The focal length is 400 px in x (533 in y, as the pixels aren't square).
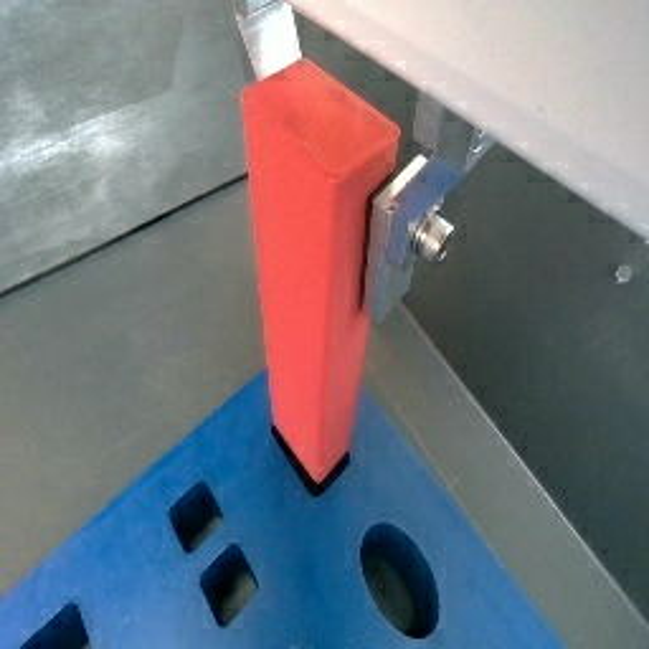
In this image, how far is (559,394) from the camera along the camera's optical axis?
0.256 m

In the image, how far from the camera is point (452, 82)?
0.234ft

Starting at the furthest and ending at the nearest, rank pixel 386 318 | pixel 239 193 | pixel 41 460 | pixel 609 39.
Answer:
pixel 239 193 → pixel 386 318 → pixel 41 460 → pixel 609 39

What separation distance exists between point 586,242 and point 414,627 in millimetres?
197

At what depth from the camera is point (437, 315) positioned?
320 mm

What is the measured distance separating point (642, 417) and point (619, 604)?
93 millimetres

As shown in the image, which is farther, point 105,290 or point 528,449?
point 105,290

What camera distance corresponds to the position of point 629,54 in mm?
53

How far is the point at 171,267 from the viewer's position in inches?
14.07

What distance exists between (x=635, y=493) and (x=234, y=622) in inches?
9.20

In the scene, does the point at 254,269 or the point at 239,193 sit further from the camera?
the point at 239,193

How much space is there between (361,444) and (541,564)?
0.135m

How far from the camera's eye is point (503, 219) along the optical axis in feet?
0.866

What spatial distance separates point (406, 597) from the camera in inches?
9.40

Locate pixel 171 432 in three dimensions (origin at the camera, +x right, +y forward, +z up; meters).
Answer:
(-0.106, 0.286, -0.059)

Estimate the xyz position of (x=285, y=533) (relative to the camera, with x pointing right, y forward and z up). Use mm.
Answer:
(-17, 208, -83)

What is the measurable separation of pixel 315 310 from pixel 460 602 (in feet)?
0.472

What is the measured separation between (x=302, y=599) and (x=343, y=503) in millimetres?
42

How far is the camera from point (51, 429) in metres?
0.283

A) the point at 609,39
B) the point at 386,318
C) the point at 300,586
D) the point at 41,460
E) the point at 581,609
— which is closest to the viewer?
the point at 609,39

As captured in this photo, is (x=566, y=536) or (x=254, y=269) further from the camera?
(x=254, y=269)

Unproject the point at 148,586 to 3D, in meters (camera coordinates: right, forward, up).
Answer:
(-0.084, 0.195, -0.098)

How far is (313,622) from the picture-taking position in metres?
0.190
